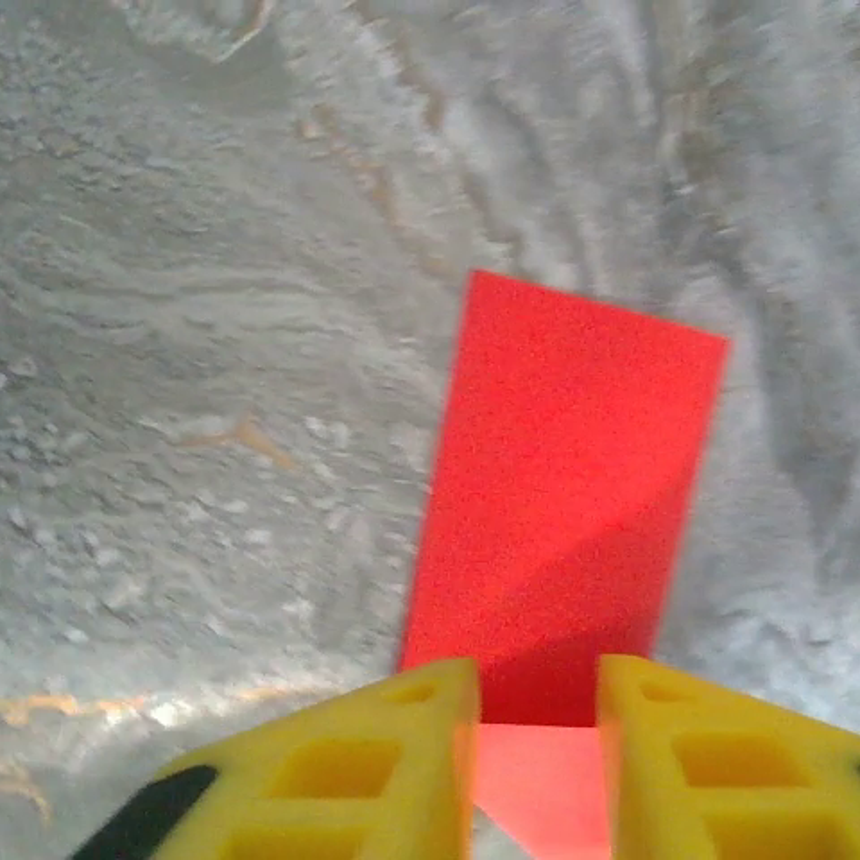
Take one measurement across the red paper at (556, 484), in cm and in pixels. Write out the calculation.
Real size ≈ 11.2 cm
Opposite edges: (498, 720), (602, 303)
Apparent size = √((602 - 498)² + (720 - 303)²) = 430 px
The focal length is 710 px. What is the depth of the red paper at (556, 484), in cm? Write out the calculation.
Distance from the camera = focal length × real size / apparent size = 710 × 11.2 / 430 = 18.5 cm
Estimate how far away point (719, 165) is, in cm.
19.3
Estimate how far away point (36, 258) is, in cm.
9.6
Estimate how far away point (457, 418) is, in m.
0.15
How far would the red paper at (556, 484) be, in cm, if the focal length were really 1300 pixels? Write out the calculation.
Distance from the camera = focal length × real size / apparent size = 1300 × 11.2 / 430 = 33.9 cm
